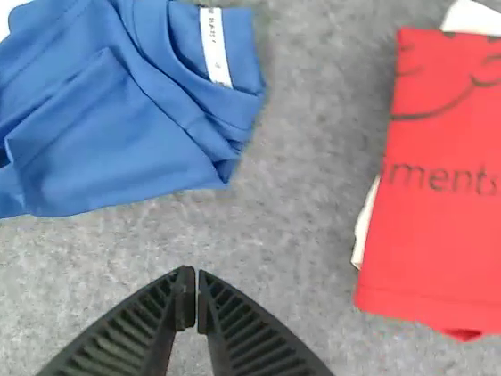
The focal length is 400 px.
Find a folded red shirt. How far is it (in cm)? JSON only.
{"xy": [439, 178], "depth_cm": 22.4}
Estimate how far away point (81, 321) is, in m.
0.266
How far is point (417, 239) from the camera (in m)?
0.229
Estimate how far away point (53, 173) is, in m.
0.229
